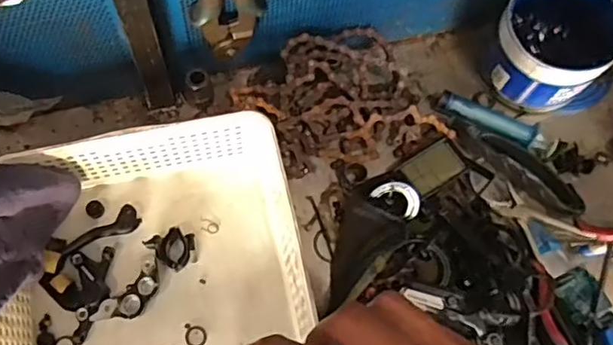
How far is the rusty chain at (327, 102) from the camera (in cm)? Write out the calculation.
Endpoints: (304, 32), (397, 157)
Physical span ≈ 15.1 cm
Span in the image = √((397 − 304)² + (157 − 32)²) = 156 px
Focal length ≈ 570 px
Distance from the camera = focal length × physical span / span in the image = 570 × 15.1 / 156 = 55.2 cm
